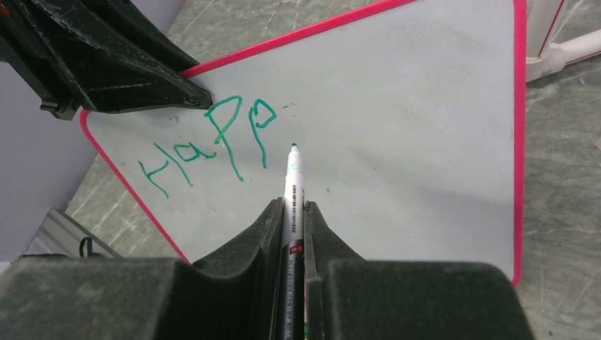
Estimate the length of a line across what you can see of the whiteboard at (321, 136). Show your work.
Physical span ~ 35.1 cm
Edge pixels: (85, 131), (523, 141)
Span in the image = sqrt((523 - 85)**2 + (141 - 131)**2) = 438 px
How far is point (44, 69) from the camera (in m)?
0.19
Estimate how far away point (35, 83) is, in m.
0.19
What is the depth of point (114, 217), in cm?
56.5
